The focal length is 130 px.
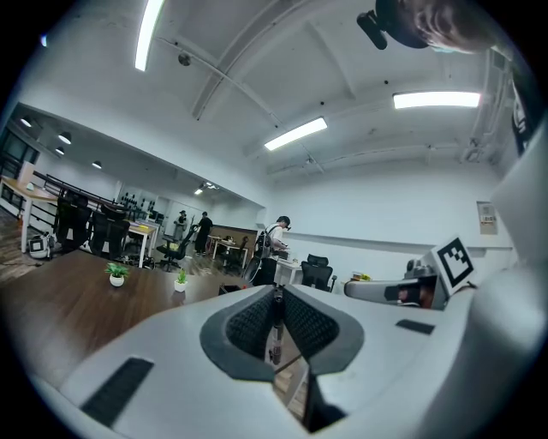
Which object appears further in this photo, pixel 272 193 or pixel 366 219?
pixel 272 193

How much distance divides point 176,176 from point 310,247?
517.8 centimetres

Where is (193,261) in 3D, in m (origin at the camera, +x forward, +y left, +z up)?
(3.418, 2.476, -1.296)

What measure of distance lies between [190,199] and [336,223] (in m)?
5.07

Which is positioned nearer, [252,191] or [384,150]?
[384,150]

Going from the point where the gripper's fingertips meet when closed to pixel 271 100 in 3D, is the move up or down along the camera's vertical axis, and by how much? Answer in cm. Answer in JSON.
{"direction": "up", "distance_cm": 213.5}

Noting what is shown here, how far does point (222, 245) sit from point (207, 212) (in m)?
1.53

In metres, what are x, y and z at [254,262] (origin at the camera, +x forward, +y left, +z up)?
(2.105, 0.354, -0.756)

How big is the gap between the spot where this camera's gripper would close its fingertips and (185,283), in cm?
67.8

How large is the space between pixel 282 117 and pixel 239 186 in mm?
1924

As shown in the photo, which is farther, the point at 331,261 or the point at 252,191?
the point at 252,191

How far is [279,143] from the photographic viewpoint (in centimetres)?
213.3

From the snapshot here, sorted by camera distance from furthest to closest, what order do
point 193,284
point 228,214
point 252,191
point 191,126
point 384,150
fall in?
1. point 228,214
2. point 252,191
3. point 191,126
4. point 384,150
5. point 193,284

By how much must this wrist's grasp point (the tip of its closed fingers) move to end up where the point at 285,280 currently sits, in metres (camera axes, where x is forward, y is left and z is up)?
(2.965, -0.247, -1.535)

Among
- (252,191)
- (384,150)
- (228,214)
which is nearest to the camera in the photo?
(384,150)

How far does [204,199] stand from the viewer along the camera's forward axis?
15.956 ft

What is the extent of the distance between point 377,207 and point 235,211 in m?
4.89

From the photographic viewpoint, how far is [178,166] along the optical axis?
7.171ft

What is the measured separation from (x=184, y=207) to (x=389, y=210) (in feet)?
20.02

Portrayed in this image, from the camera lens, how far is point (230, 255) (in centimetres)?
352.0

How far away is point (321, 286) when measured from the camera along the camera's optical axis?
1.90m

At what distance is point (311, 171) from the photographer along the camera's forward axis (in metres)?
3.22

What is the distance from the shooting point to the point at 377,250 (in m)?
1.94

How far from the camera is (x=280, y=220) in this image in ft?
7.53

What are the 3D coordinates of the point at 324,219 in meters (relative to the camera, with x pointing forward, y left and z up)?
(2.725, -1.069, -0.013)

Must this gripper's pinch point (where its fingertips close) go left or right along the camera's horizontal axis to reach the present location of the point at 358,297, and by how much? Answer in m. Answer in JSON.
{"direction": "right", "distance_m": 0.102}

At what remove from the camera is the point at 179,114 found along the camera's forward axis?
77.41 inches
